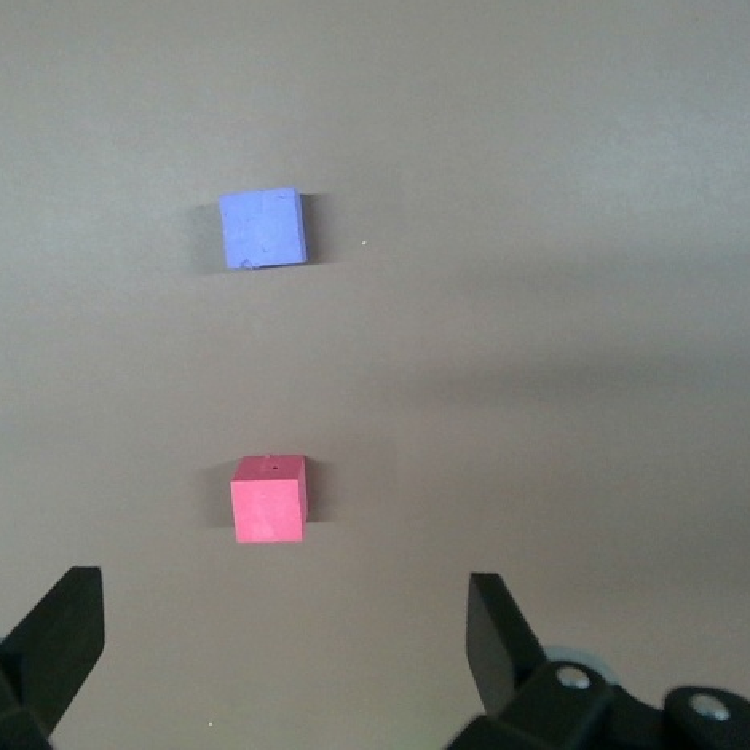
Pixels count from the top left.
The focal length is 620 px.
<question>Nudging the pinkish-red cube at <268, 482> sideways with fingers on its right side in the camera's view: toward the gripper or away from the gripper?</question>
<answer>Away from the gripper</answer>
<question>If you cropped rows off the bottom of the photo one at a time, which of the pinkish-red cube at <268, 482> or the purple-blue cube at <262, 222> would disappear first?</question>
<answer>The pinkish-red cube</answer>
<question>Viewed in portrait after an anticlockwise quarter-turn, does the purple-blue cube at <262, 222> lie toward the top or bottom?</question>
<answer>Bottom</answer>
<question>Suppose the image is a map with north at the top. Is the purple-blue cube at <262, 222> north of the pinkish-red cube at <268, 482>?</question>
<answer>Yes</answer>
